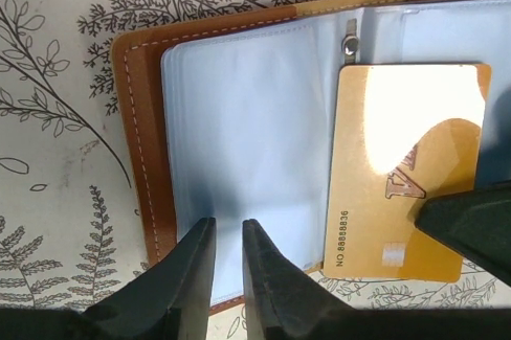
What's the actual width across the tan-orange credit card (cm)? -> I'd estimate 5.5 centimeters.
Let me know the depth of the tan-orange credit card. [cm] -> The camera is 15.6 centimeters from the tan-orange credit card.
